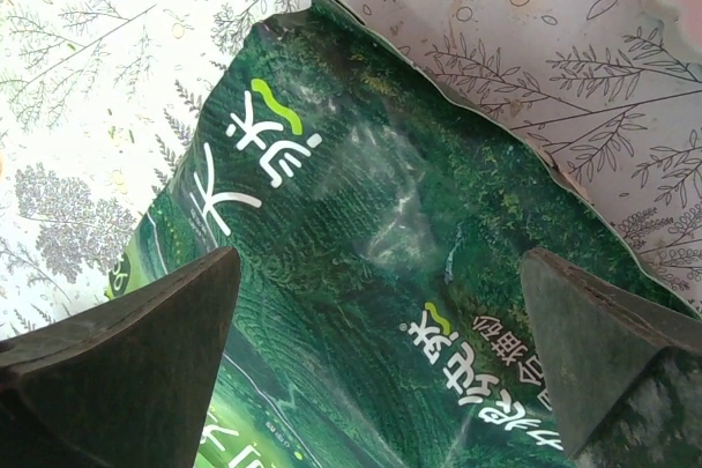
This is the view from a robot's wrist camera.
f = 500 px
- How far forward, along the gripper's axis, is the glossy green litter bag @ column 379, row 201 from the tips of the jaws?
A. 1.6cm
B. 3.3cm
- B. 3.3cm
